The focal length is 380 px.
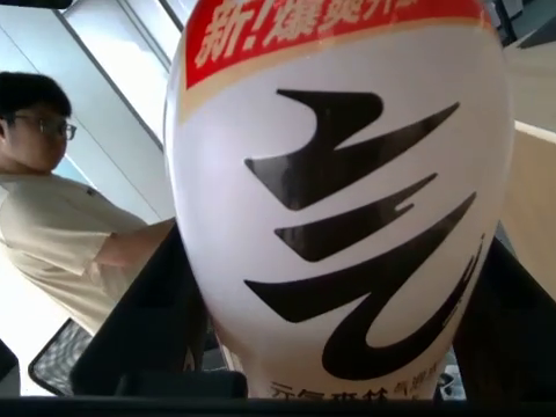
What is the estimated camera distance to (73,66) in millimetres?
2203

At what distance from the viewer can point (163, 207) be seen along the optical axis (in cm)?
252.9

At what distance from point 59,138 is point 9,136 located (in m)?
0.100

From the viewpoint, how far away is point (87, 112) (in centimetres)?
228.6

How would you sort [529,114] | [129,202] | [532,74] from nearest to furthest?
1. [529,114]
2. [532,74]
3. [129,202]

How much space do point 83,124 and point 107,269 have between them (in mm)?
1573

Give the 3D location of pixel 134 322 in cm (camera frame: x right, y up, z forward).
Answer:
(-2.8, -2.3, 7.7)

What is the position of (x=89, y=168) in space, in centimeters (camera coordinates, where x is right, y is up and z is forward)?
(-114.8, 24.6, 238.1)

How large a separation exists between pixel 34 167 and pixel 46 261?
0.244 m

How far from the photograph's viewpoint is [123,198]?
8.074ft

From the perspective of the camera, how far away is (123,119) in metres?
2.346

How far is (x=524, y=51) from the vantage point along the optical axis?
2.783 feet

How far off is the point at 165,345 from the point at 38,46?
2.598 meters

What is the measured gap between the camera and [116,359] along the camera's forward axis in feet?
0.227

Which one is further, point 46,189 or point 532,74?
point 46,189

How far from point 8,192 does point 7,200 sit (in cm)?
2.0

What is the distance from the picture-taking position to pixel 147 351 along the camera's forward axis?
71mm

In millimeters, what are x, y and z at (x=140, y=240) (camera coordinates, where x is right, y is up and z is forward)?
(-378, -88, 1074)

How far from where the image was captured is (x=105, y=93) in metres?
2.280

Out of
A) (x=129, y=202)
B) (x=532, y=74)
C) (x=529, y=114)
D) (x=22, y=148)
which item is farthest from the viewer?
(x=129, y=202)

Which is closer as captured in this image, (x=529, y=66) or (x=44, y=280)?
(x=529, y=66)

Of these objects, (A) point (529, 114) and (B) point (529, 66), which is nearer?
(A) point (529, 114)

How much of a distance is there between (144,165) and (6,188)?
152.4 centimetres
